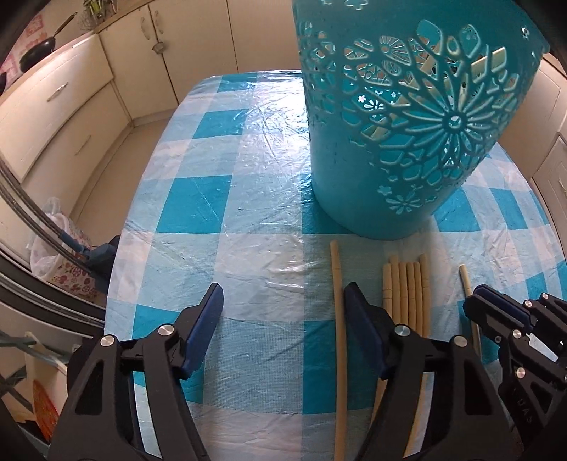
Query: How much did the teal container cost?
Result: I can't tell its price from the photo.
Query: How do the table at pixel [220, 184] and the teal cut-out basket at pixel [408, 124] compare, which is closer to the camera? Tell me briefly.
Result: Pretty sure it's the teal cut-out basket.
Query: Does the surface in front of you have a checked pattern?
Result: Yes, blue and white checks.
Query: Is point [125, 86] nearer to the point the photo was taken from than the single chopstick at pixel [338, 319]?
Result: no
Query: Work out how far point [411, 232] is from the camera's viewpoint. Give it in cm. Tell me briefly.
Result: Its depth is about 13.3 cm.
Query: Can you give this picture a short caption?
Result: Gripper near wooden sticks and a teal basket
